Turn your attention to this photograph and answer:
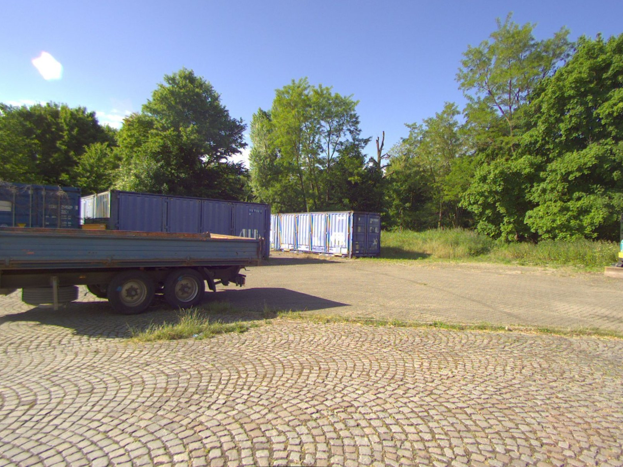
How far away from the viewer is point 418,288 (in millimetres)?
10599

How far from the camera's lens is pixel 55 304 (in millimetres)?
6596

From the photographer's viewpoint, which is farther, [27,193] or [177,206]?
[177,206]

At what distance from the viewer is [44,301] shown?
581 centimetres

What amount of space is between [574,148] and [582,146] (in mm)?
4761

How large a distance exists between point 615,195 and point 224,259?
26.0 meters

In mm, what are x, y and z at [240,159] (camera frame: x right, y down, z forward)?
(-6038, -6044, 32437)

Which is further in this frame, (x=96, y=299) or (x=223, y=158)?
(x=223, y=158)

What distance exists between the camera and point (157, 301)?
24.8ft

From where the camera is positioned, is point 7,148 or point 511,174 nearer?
point 511,174

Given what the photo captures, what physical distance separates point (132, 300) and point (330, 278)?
6328 mm

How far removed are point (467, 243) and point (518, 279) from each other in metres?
11.1

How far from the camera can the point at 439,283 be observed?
11585mm

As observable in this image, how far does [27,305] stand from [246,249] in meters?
4.00

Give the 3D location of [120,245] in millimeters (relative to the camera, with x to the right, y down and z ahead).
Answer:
(-3227, 200, 6313)

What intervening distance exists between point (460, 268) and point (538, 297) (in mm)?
6037

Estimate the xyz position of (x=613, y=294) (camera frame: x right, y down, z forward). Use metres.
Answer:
(8.20, 1.60, 10.80)

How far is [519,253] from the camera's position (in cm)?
2250

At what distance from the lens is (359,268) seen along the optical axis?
14550mm

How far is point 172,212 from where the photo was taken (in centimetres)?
1516

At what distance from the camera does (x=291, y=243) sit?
25.8m

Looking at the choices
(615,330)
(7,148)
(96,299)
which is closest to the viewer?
(615,330)

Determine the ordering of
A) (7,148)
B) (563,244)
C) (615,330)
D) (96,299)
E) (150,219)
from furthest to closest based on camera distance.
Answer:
(7,148)
(563,244)
(150,219)
(96,299)
(615,330)
